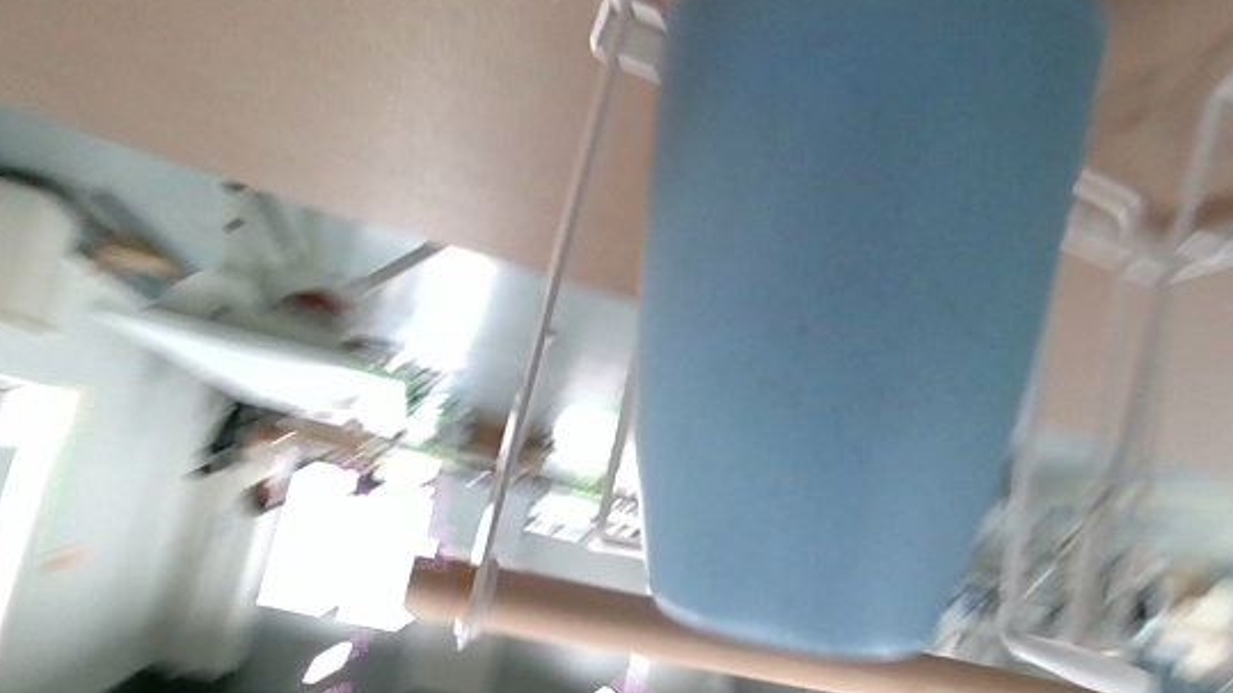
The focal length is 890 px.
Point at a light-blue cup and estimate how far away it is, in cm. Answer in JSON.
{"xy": [858, 300], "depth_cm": 13.3}
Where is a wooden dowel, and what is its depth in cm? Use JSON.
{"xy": [616, 616], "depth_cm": 18.7}
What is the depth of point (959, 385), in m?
0.138
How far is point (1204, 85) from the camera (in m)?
0.231
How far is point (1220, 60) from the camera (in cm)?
22.0
